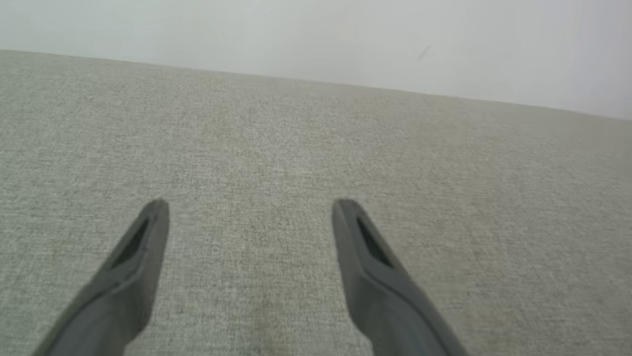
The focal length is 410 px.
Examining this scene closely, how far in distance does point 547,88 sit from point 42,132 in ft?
2.09

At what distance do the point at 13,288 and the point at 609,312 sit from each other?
250 millimetres

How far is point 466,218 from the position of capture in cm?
23.1

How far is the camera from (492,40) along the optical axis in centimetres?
56.9

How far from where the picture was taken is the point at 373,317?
0.268 ft

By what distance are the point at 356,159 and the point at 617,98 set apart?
584 mm

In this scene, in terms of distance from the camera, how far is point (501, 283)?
7.82 inches

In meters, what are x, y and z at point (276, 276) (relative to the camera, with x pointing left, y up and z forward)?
(0.017, -0.040, 0.169)

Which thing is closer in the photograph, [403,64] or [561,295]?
[561,295]

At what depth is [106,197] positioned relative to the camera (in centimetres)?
18.1

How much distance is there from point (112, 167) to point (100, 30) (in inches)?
13.35

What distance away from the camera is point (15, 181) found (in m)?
0.18

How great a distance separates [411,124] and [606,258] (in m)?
0.14

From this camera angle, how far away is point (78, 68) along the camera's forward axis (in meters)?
0.30

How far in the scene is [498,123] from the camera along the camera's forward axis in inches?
14.55

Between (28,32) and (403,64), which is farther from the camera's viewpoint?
(403,64)

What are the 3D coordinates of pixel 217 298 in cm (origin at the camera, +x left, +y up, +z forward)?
(3.8, -4.6, 15.5)

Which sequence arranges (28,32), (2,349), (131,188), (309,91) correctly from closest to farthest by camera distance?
1. (2,349)
2. (131,188)
3. (309,91)
4. (28,32)

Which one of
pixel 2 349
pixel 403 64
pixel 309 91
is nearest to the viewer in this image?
pixel 2 349

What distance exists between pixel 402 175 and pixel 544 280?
8.4cm

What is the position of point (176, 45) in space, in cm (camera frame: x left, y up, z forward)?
(16.9, 16.2, 48.0)

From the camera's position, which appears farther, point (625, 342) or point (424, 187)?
point (424, 187)

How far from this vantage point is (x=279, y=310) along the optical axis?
158mm
